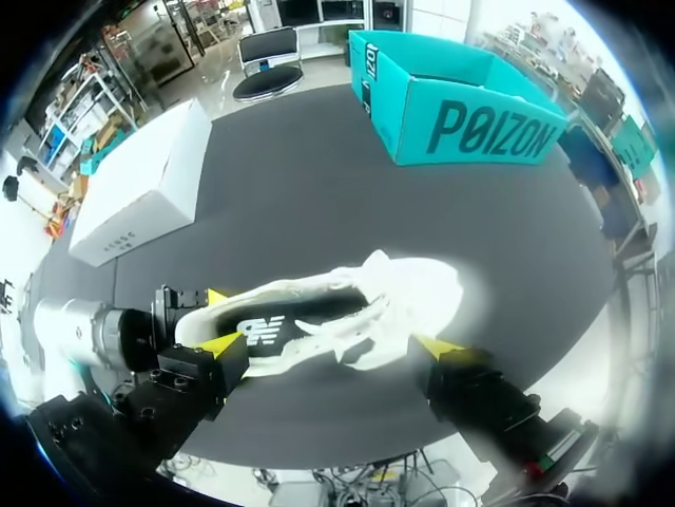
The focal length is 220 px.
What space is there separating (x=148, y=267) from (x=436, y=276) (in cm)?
45.1

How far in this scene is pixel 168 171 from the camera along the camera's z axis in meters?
0.26

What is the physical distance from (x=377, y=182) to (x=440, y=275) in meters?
0.17

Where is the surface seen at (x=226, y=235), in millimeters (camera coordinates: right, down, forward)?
(-157, -32, 309)

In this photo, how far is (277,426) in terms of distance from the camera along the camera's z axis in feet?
0.70

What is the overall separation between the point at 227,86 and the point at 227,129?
2632mm

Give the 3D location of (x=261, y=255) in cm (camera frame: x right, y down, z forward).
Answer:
(-9.5, -0.2, 29.2)

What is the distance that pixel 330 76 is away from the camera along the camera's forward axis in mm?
1729

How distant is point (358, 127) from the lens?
0.36 meters

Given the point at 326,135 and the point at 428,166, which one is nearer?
the point at 428,166

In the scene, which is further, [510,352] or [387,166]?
[387,166]

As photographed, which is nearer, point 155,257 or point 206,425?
point 206,425

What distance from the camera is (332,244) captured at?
28.8 centimetres

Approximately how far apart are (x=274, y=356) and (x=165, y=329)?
0.14 metres

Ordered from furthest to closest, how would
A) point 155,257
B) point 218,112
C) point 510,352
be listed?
1. point 218,112
2. point 155,257
3. point 510,352

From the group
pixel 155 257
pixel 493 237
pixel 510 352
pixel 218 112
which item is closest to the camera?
pixel 510 352

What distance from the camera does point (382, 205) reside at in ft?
0.99

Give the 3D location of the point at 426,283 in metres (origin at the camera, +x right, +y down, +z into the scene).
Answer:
(0.094, 0.027, 0.203)

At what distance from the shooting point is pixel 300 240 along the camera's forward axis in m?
0.29

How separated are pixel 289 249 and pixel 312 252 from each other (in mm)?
32

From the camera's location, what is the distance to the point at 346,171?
327mm

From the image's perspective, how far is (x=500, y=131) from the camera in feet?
0.79

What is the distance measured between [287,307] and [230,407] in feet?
0.56
